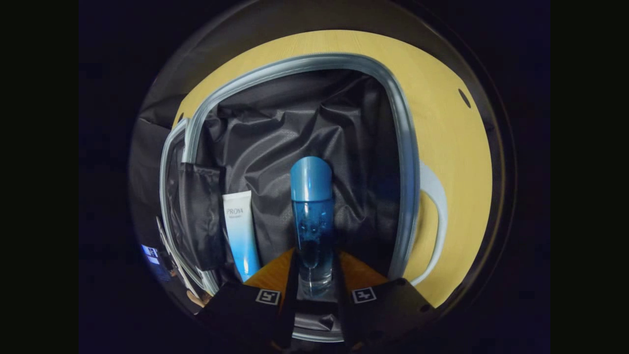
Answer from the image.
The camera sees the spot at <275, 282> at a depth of 91 mm.
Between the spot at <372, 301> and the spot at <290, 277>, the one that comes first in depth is the spot at <372, 301>.
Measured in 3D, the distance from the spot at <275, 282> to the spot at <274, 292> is 15 mm.
